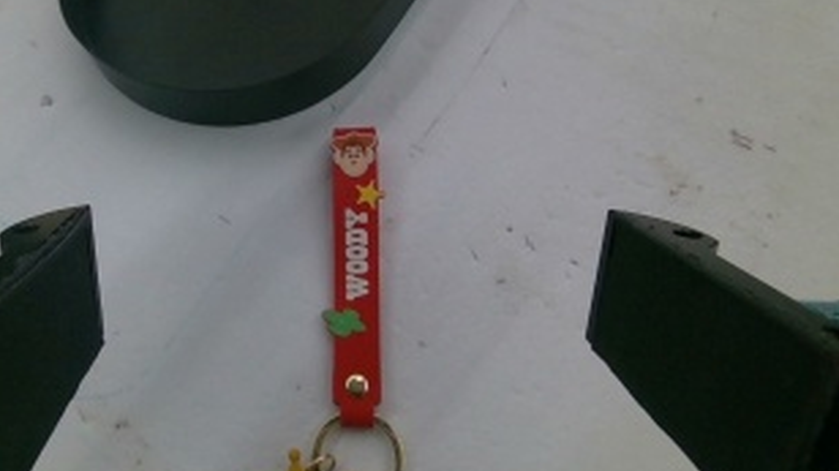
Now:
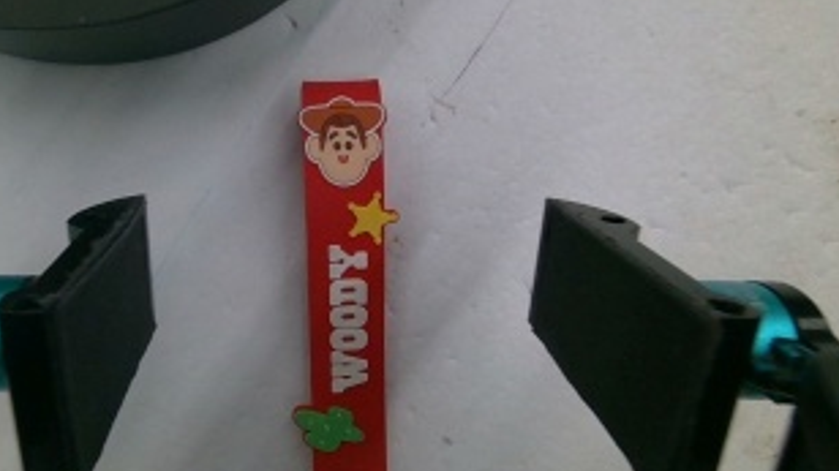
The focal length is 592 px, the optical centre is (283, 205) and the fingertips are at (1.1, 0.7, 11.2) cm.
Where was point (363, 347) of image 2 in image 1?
[365, 272]
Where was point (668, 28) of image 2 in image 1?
[550, 109]
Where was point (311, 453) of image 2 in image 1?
[333, 338]
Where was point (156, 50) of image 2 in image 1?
[252, 116]
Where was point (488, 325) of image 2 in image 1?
[449, 273]
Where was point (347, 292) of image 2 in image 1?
[355, 237]
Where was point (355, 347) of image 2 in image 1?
[360, 272]
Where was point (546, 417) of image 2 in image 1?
[489, 332]
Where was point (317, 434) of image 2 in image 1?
[336, 325]
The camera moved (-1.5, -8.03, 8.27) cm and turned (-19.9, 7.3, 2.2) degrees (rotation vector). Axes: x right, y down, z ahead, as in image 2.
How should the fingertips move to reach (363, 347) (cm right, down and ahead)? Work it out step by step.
In image 1: (365, 272)
Lens distortion: small
Corrected for the turn = (365, 272) rotated by (19.9, -7.3, -2.2) degrees = (288, 62)
Parallax in y = 62 - 347 = -285 px
Pixels from centre = 62 - 205 = -143 px
Depth = (focal length × move down - pixels from centre × move ahead) / parallax = (592 × (-8.03) - (-143) × 8.27) / (-285) = (-4753.76 - (-1182.61)) / (-285) = -3571.15 / (-285) = 12.5 cm
Right of the camera = (x - centre x) × depth / focal length = (363 - 283) × 12.5 / 592 = 1.7 cm
Down from the camera = (y - centre y) × depth / focal length = (347 - 205) × 12.5 / 592 = 3.0 cm
From the fingertips = (right, down, depth) - fingertips = (1.7, 3.0, 12.5) - (1.1, 0.7, 11.2) = (0.6, 2.3, 1.3) cm
Would the fingertips close on that exact spot? no
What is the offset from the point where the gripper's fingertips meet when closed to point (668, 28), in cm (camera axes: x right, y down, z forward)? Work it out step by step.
In image 1: (550, 109)
Lens distortion: small
Corrected for the turn = (550, 109) rotated by (19.9, -7.3, -2.2) degrees = (483, -123)
Parallax in x = 483 - 668 = -185 px
Pixels from centre = 483 - 283 = 200 px
Depth = (focal length × move right - pixels from centre × move ahead) / parallax = (592 × (-1.5) - 200 × 8.27) / (-185) = (-888 - 1654) / (-185) = -2542 / (-185) = 13.7 cm
Right of the camera = (x - centre x) × depth / focal length = (668 - 283) × 13.7 / 592 = 8.9 cm
Down from the camera = (y - centre y) × depth / focal length = (28 - 205) × 13.7 / 592 = -4.1 cm
From the fingertips = (right, down, depth) - fingertips = (8.9, -4.1, 13.7) - (1.1, 0.7, 11.2) = (7.8, -4.8, 2.5) cm
Would the fingertips close on that exact spot? no
